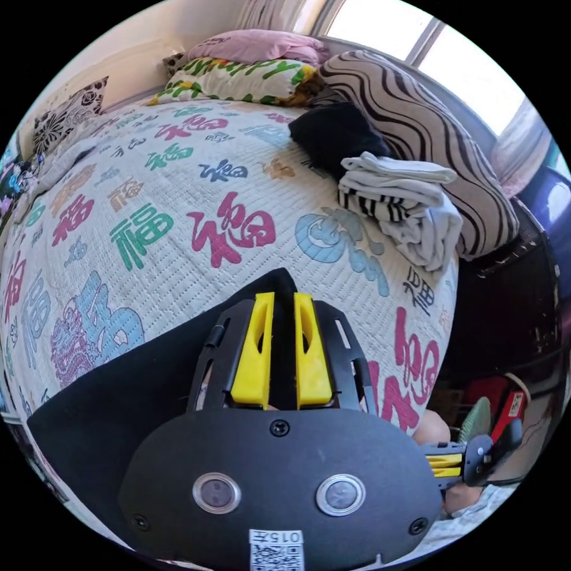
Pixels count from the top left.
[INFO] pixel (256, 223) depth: 25.3 cm
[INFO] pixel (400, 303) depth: 26.7 cm
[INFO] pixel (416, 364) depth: 23.2 cm
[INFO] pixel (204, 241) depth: 22.3 cm
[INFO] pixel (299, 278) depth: 23.5 cm
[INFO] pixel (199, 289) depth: 19.8 cm
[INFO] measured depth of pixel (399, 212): 28.3 cm
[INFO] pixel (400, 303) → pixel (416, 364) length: 11.2 cm
